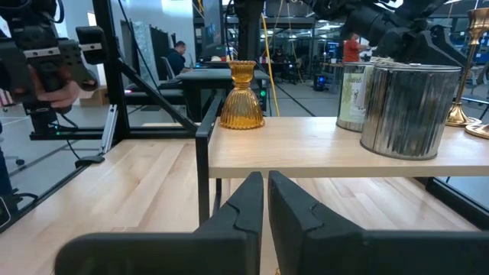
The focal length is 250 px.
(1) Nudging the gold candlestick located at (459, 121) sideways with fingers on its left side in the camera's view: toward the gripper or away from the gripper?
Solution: away from the gripper
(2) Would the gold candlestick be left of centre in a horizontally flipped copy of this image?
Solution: yes
